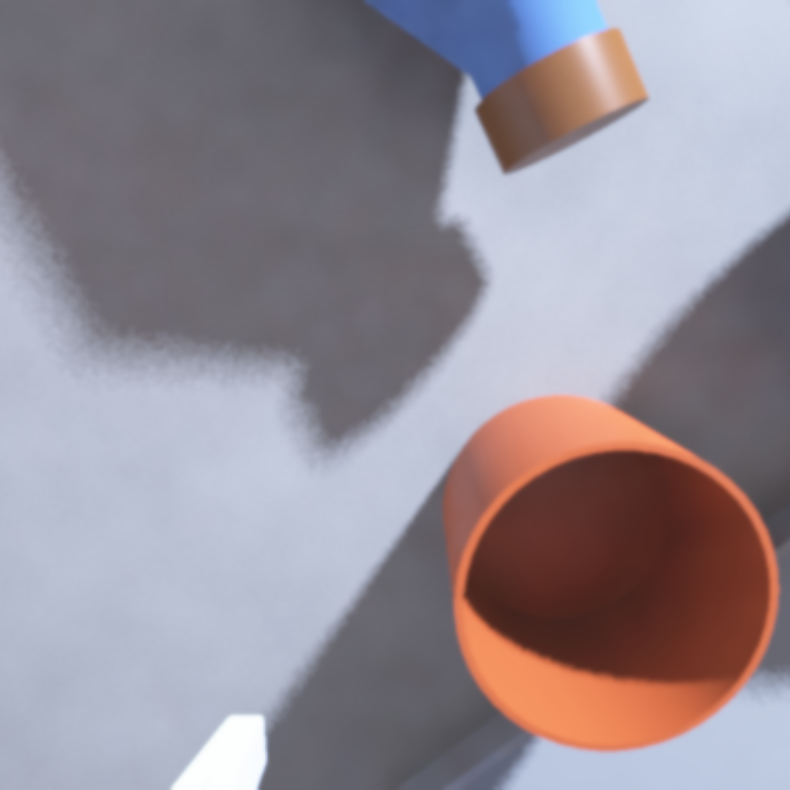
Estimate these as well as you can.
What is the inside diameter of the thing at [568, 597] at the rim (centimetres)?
around 5.5 centimetres
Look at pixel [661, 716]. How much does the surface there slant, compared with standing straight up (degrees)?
around 0 degrees
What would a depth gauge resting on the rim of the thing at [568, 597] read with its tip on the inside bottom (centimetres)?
around 5.2 centimetres
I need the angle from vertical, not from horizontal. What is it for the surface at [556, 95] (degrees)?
around 75 degrees
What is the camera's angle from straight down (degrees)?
around 8 degrees
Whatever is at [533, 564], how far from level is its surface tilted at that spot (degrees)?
around 0 degrees
